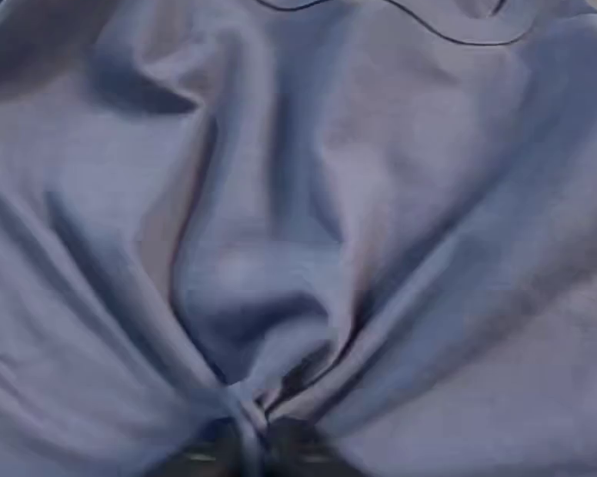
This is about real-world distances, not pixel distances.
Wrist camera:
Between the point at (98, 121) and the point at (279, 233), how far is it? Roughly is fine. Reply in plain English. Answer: Looks like 7 cm.
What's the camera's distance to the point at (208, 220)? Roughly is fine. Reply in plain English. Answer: Maybe 13 cm.
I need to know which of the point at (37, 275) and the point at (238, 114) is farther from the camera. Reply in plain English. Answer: The point at (238, 114), it's more distant.
